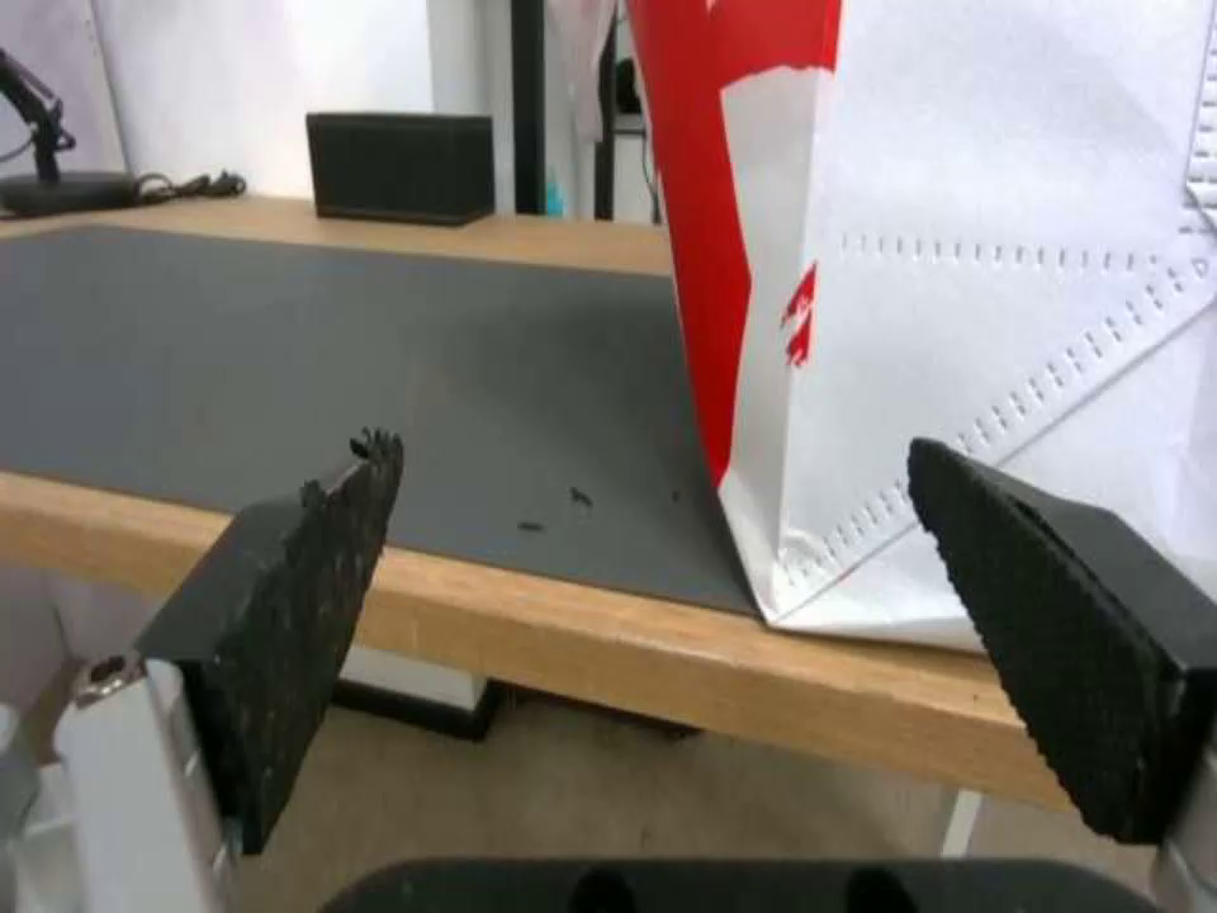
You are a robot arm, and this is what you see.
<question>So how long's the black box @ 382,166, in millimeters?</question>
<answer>About 225 millimeters</answer>
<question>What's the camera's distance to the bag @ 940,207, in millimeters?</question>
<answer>About 180 millimeters</answer>
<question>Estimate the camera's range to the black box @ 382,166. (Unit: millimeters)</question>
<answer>About 754 millimeters</answer>
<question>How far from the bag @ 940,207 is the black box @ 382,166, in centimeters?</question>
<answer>About 72.0 centimeters</answer>
